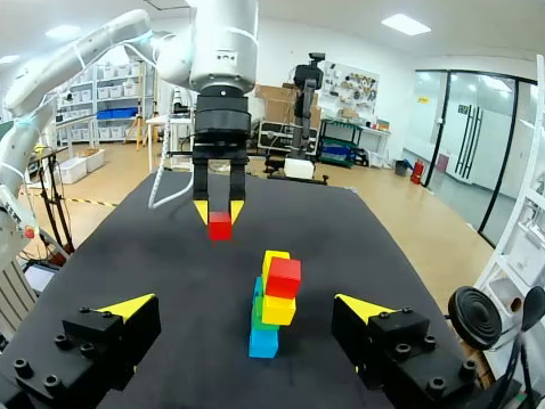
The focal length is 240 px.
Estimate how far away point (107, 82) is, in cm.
355.0
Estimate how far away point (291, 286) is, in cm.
22.2
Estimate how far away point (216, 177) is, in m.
0.741
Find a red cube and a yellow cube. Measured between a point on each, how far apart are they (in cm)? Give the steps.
Red cube: at (284, 273), depth: about 22.2 cm
Yellow cube: at (278, 310), depth: about 22.6 cm
Difference across the image: about 3.9 cm
Depth difference = 22.6 - 22.2 = 0.4 cm
Total distance = sqrt(difference across the image^2 + depth difference^2) = sqrt(3.9^2 + 0.4^2) = 3.9 cm
